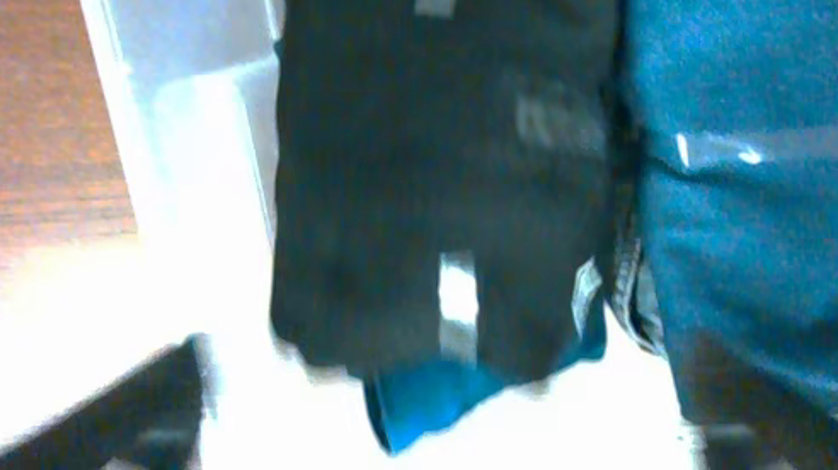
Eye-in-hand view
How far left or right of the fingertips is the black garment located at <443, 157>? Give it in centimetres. It comes to 0.2 cm to the left.
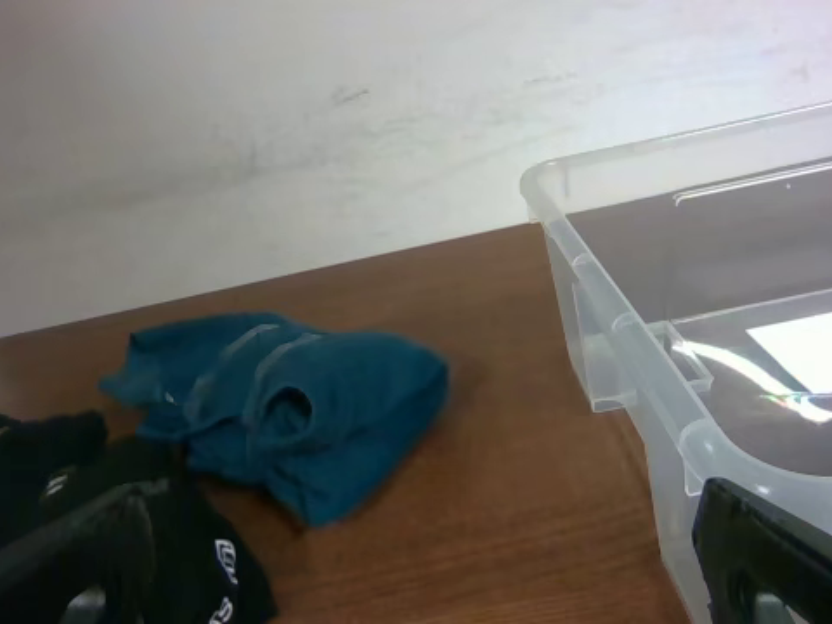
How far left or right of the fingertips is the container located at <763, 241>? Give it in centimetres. It comes to 22.9 cm to the right.
